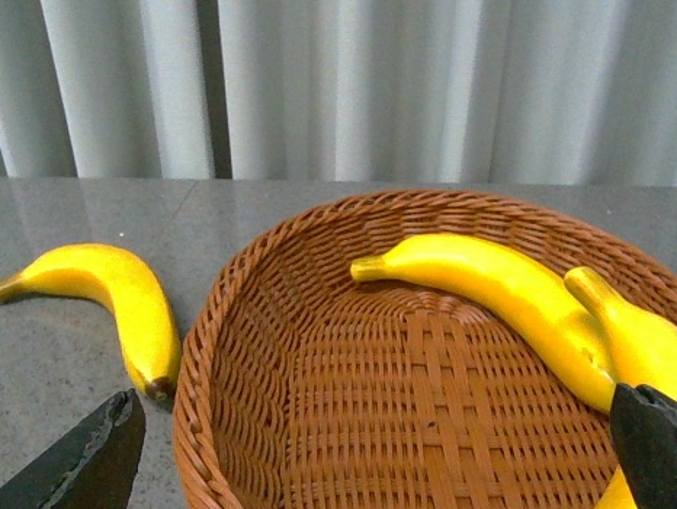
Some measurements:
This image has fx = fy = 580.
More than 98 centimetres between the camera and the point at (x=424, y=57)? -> No
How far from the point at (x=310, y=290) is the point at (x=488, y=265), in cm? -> It's about 11.6 centimetres.
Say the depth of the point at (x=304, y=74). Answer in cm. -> It's 60.3 centimetres away.
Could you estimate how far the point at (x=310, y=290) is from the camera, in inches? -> Maybe 15.1 inches.
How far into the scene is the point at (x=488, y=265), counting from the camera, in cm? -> 36.9 centimetres from the camera.
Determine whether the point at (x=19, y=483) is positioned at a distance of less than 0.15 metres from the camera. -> Yes
